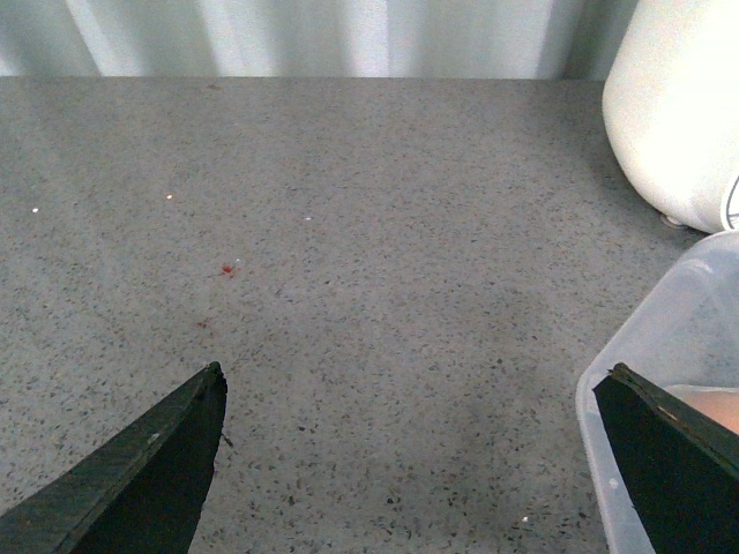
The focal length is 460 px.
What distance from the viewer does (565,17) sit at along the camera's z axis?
43.2 cm

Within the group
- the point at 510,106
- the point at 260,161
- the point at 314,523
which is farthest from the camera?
the point at 510,106

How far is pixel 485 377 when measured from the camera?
0.779 ft

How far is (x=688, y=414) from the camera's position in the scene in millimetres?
81

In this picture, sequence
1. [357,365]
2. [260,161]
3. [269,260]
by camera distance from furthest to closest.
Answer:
[260,161] > [269,260] > [357,365]

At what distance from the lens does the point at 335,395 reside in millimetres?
234

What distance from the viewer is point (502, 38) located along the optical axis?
0.453 m

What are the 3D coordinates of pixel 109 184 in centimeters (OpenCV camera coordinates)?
(-21.2, -8.2, 37.3)

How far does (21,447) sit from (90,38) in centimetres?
45.3

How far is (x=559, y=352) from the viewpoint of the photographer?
0.246 meters

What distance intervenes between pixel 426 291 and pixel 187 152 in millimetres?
259

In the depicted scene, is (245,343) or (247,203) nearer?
(245,343)

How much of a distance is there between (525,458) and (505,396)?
32 millimetres

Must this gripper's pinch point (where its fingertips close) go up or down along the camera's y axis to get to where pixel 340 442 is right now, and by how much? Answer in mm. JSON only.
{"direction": "down", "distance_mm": 53}

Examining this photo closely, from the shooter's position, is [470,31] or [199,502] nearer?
[199,502]

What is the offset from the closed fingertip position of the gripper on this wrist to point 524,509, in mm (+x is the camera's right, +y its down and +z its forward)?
(57, 74, 92)

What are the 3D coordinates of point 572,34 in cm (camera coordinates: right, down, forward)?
(19.7, -24.3, 44.2)

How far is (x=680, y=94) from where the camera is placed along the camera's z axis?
0.261 metres

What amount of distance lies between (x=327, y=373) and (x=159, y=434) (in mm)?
171

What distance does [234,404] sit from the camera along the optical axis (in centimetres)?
23.3

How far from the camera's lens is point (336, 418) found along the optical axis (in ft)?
0.739

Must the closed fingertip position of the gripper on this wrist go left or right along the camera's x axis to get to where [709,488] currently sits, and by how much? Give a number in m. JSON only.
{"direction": "right", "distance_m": 0.045}

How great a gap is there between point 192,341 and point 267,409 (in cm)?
6.6

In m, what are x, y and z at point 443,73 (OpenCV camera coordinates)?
(0.079, -0.223, 0.484)

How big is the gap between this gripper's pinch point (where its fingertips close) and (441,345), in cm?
15.5

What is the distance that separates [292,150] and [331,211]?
96 mm

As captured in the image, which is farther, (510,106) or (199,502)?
(510,106)
